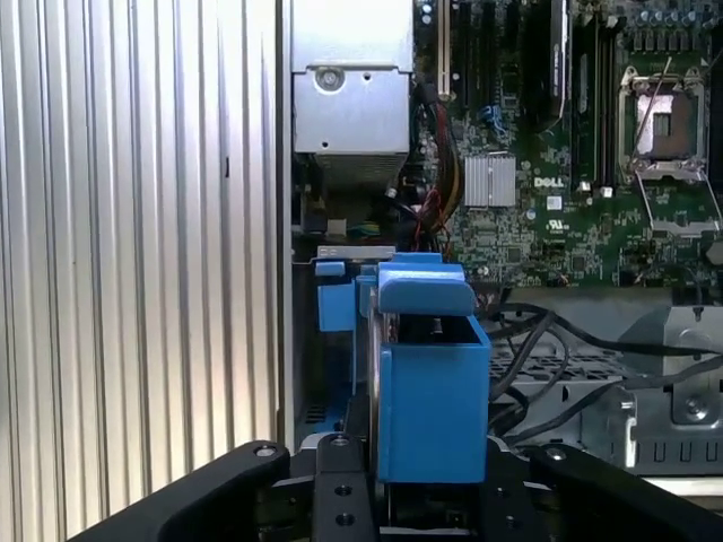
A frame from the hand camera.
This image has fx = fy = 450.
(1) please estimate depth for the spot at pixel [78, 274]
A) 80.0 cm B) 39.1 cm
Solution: B) 39.1 cm
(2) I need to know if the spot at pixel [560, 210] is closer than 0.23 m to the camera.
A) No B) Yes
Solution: A) No
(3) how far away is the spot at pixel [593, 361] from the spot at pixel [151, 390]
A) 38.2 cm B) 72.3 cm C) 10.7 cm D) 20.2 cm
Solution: A) 38.2 cm
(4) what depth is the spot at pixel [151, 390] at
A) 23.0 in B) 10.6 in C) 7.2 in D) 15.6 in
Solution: D) 15.6 in
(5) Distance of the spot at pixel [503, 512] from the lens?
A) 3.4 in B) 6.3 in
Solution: A) 3.4 in
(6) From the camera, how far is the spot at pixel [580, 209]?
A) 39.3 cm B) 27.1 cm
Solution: A) 39.3 cm
